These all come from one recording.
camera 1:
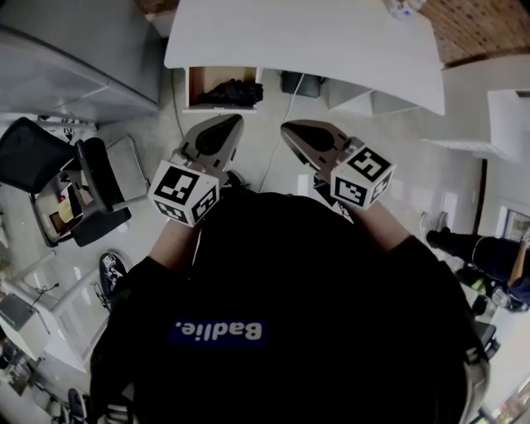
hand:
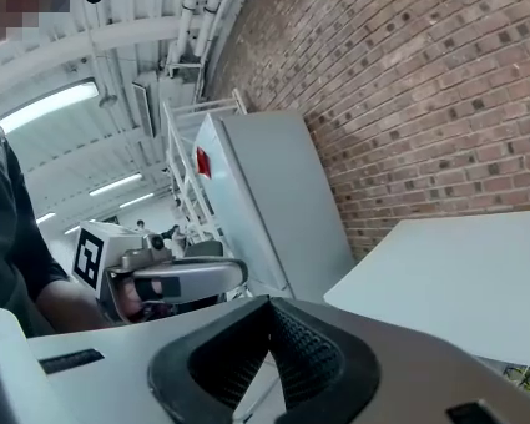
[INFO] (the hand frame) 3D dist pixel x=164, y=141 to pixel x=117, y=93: 63.3 in
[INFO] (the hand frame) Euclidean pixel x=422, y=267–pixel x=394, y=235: 10.8 in
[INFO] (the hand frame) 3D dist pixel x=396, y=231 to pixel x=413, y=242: 5.9 in
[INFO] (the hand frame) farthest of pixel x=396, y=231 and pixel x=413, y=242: pixel x=396, y=231
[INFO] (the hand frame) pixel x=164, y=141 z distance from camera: 132.0 in
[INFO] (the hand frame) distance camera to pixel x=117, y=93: 69.0 in
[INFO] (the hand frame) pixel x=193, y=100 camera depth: 82.3 in
